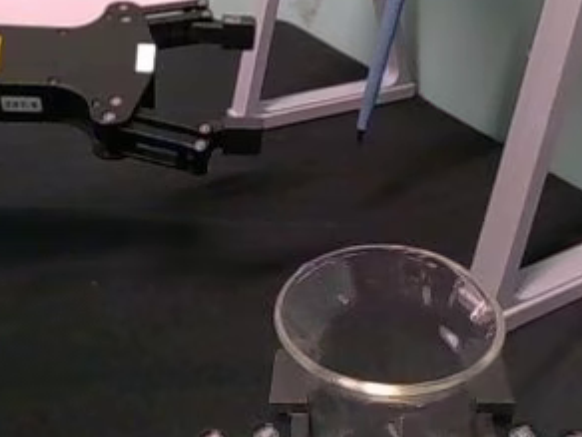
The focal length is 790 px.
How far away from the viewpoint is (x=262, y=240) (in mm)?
472

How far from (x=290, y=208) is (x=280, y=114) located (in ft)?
0.432

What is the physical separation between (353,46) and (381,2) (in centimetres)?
10.4

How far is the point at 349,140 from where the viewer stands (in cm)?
59.1

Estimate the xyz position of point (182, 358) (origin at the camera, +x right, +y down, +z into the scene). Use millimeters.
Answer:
(-51, 65, 386)

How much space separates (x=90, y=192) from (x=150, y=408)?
207 mm

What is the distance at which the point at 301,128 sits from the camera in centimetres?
61.3

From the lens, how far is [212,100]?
0.664 metres

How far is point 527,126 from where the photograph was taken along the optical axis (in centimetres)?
35.6

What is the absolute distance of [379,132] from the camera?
1.983ft

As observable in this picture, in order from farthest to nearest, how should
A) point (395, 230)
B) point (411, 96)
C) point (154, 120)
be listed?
1. point (411, 96)
2. point (395, 230)
3. point (154, 120)

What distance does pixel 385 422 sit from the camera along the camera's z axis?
14.5 cm

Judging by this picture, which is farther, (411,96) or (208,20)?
(411,96)

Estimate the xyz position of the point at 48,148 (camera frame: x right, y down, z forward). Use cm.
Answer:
(-17.5, -5.2, 58.3)

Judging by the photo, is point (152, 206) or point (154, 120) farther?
point (152, 206)

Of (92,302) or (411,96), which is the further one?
(411,96)

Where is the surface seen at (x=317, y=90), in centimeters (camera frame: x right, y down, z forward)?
(2.3, -10.6, 64.7)

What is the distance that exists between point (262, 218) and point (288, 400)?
348mm

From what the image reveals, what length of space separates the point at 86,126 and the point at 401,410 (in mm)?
265

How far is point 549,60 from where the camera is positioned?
0.340 meters

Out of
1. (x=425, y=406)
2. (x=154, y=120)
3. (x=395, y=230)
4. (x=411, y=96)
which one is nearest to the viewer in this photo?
(x=425, y=406)

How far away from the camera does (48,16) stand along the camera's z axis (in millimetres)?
1044
